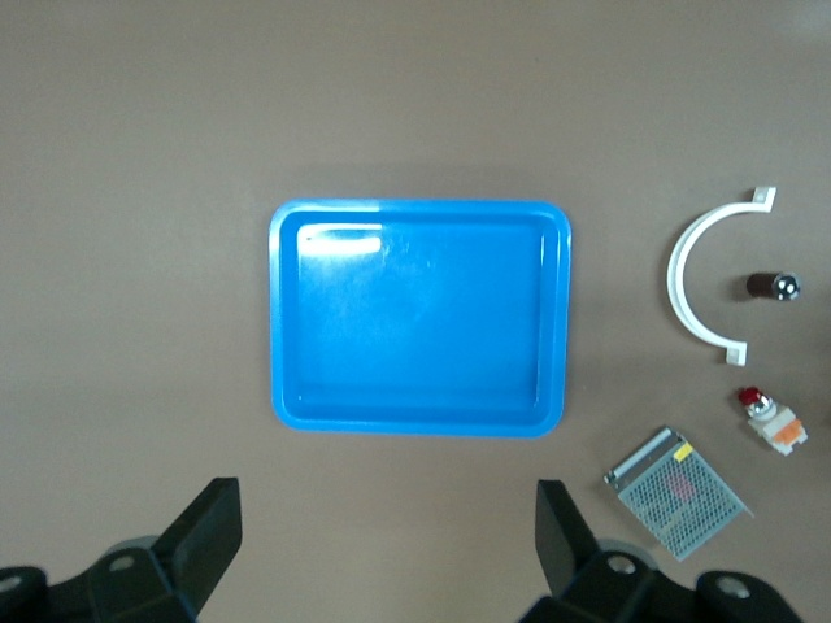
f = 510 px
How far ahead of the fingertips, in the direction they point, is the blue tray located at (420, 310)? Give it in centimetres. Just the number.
43.0

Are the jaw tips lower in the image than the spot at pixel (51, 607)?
no

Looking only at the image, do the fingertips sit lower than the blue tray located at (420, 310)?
yes

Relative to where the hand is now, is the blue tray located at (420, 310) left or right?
right

